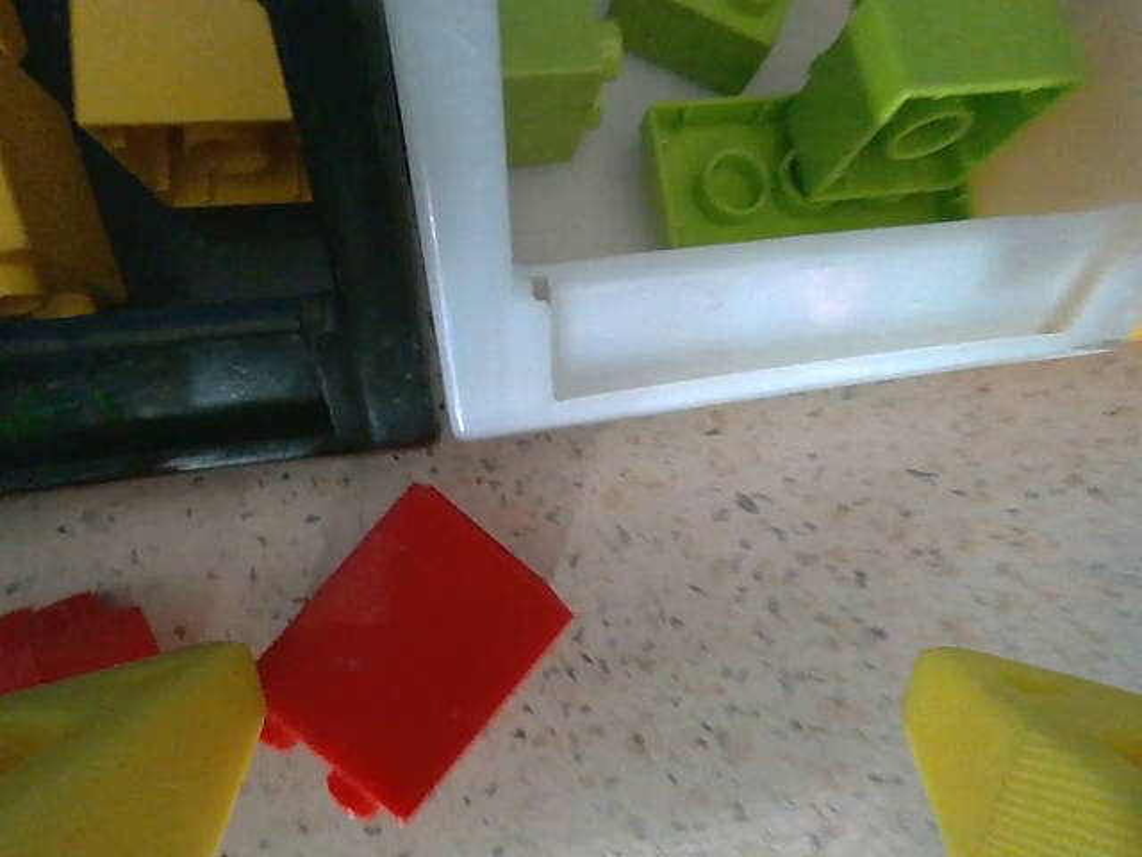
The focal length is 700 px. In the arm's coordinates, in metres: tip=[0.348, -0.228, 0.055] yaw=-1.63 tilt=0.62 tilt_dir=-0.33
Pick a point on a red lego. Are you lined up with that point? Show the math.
Red lego: at (414, 647)
Spot straight below the gripper: (568, 666)
Offset right in the image: about -0.022 m
Offset up in the image: about 0.004 m
Image right, in the arm's axes = (cos(yaw), sin(yaw)) = (cos(-1.63), sin(-1.63)) = (-0.059, -0.998)
Image up, in the arm's axes = (-sin(yaw), cos(yaw)) = (0.998, -0.059)
Move = offset right * image right + offset up * image up = -0.022 * (-0.059, -0.998) + 0.004 * (0.998, -0.059) = (0.005, 0.022) m
Target = tip + move = (0.348, -0.228) + (0.005, 0.022) = (0.353, -0.206) m
Length of the move = sqrt(0.005^2 + 0.022^2) = 0.023 m
Lined up (within 0.02 m)? 0.023 >= 0.02, so no
